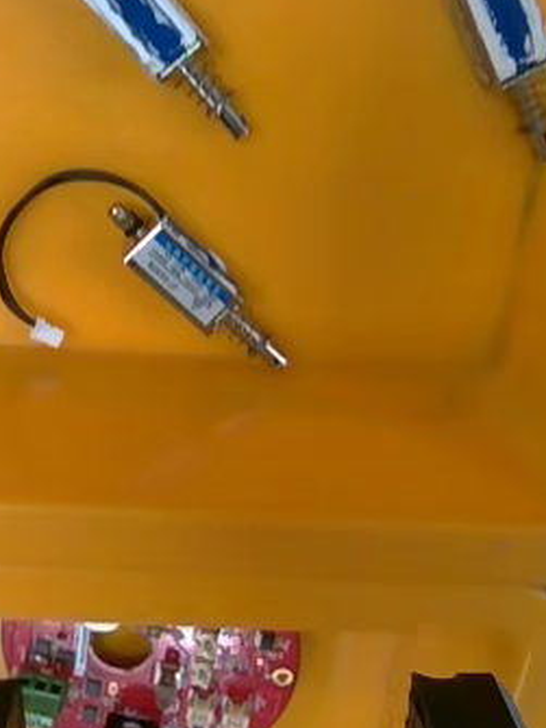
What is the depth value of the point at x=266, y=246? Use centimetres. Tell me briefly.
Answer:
From the lens, the point at x=266, y=246 is about 22.3cm away.
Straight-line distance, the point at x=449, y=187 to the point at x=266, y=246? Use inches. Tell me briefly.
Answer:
The actual distance between the point at x=449, y=187 and the point at x=266, y=246 is close to 2.0in.
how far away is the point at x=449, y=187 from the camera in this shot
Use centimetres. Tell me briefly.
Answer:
Along the camera's viewing axis, the point at x=449, y=187 is 22.1cm out.
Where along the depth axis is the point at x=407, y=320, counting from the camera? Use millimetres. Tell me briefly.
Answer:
Looking through the camera, the point at x=407, y=320 is about 237mm away.
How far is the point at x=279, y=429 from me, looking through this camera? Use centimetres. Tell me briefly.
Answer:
Measured from the camera, the point at x=279, y=429 is 21.1cm away.
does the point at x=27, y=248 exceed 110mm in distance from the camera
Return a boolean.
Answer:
true
